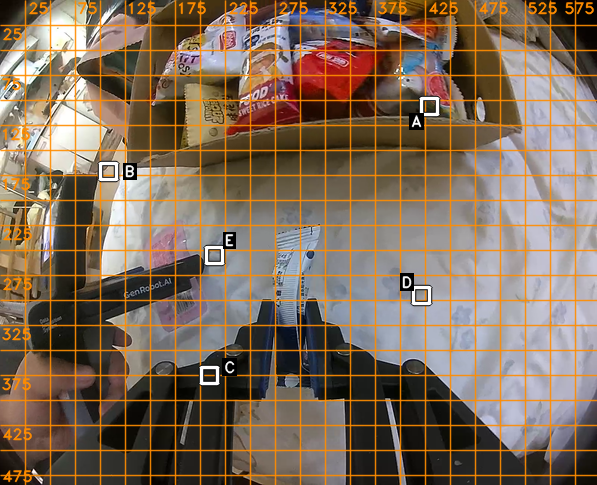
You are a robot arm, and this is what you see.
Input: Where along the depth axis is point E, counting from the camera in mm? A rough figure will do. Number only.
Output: 198
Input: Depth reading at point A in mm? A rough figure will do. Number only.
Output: 101
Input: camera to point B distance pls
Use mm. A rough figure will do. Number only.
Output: 1454
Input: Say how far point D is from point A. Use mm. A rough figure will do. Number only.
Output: 122
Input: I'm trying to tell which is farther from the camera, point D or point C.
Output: point D
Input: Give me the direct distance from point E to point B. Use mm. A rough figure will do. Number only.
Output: 2075
